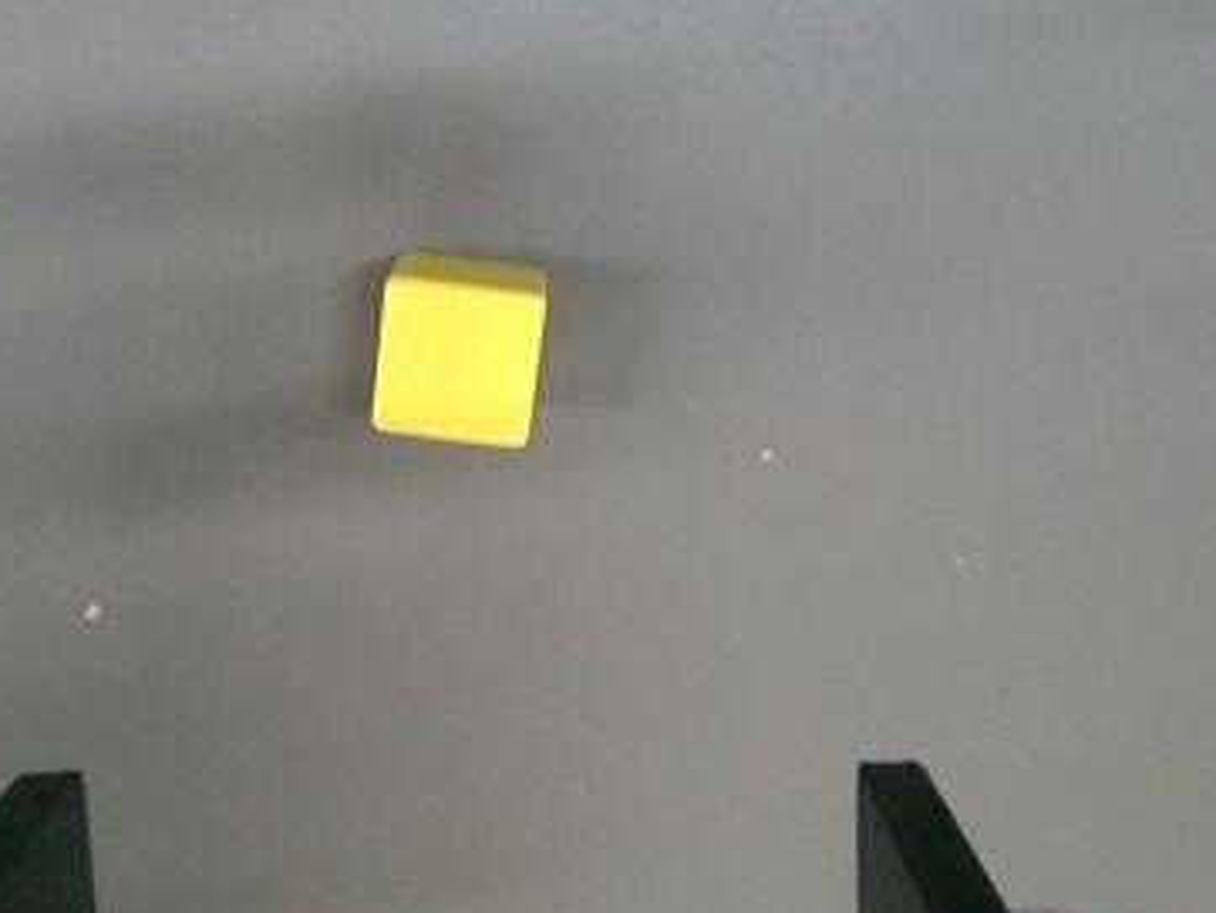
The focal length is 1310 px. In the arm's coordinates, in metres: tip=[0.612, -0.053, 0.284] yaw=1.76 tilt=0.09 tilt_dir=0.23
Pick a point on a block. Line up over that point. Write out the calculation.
Block: pixel (459, 318)
Where the gripper would land: (514, 350)
Error right in the image ≈ -0.016 m
Error up in the image ≈ 0.011 m
Image right, in the arm's axes = (cos(yaw), sin(yaw)) = (cos(1.76), sin(1.76)) = (-0.188, 0.982)
Image up, in the arm's axes = (-sin(yaw), cos(yaw)) = (-0.982, -0.188)
Move = error right * image right + error up * image up = -0.016 * (-0.188, 0.982) + 0.011 * (-0.982, -0.188) = (-0.008, -0.018) m
Target = tip + move = (0.612, -0.053) + (-0.008, -0.018) = (0.604, -0.071) m
Length of the move = sqrt((-0.008)^2 + (-0.018)^2) = 0.01970 m
Already lined up (within 0.02 m)? 0.01970 < 0.02, so yes
